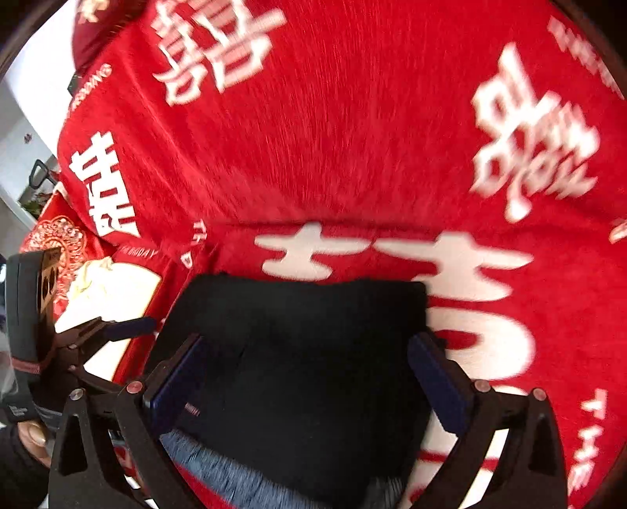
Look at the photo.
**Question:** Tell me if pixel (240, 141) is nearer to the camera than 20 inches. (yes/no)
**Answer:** Yes

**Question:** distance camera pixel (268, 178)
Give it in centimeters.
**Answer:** 27.9

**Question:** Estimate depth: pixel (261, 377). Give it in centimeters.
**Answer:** 15.8

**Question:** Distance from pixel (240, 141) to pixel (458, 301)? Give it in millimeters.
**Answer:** 307

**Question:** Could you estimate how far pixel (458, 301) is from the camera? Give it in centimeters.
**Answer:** 20.0

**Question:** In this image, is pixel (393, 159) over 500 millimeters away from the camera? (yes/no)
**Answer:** No

